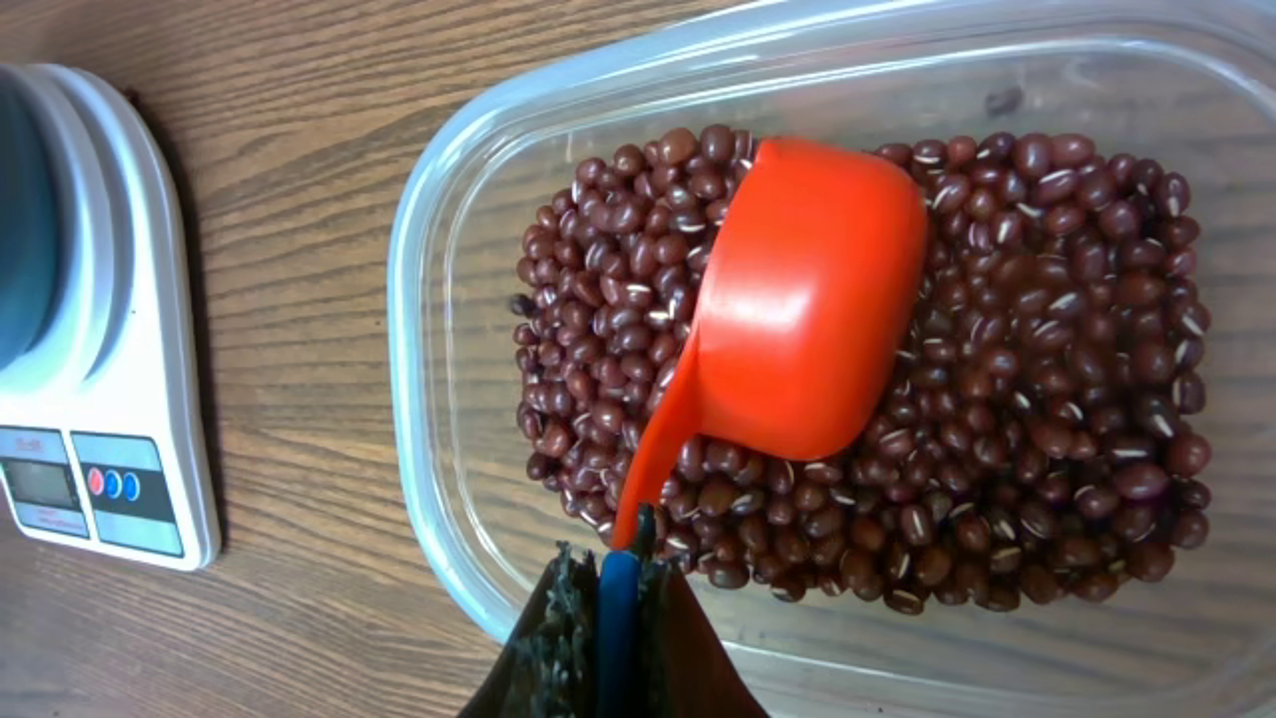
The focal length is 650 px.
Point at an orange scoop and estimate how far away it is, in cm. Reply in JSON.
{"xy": [812, 276], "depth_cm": 11.1}
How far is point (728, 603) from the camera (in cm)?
18.8
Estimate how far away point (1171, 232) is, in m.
0.110
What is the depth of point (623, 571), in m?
0.082
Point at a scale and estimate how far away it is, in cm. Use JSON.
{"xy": [104, 459], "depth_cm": 28.5}
